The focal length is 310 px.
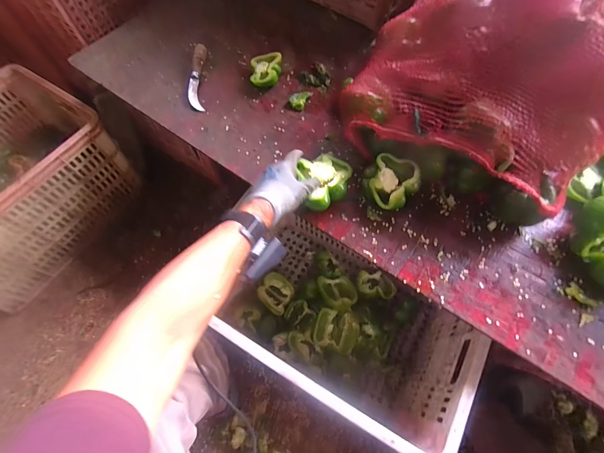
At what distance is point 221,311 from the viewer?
30.73 inches

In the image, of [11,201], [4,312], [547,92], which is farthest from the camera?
[4,312]

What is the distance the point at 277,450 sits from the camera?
2.261 ft

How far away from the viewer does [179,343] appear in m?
0.274

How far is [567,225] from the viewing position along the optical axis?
1.776 feet

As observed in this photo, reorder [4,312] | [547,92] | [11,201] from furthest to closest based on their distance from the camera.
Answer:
[4,312] > [11,201] > [547,92]

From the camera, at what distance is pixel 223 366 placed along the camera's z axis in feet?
2.152

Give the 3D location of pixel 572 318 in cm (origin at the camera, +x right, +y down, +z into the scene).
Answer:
(41.6, 14.1, 47.1)

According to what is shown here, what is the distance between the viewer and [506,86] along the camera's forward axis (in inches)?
16.78

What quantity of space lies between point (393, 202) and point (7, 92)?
50.83 inches

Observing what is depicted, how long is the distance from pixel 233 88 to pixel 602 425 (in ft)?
3.698

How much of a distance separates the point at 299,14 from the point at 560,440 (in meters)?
1.219

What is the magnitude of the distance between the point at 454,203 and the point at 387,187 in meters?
0.143

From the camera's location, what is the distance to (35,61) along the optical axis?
4.027 ft

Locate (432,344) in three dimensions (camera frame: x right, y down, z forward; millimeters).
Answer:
(307, 277, 721)

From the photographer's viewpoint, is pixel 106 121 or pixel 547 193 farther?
pixel 106 121

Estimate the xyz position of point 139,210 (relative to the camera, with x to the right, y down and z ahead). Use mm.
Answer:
(-548, -54, 1036)

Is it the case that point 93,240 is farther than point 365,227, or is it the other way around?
point 93,240

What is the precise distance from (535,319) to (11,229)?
1.169 meters

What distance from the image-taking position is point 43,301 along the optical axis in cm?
94.3

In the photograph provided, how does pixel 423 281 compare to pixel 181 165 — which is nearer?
pixel 423 281

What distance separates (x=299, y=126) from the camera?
63.9 cm

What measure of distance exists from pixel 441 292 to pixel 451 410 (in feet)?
0.620
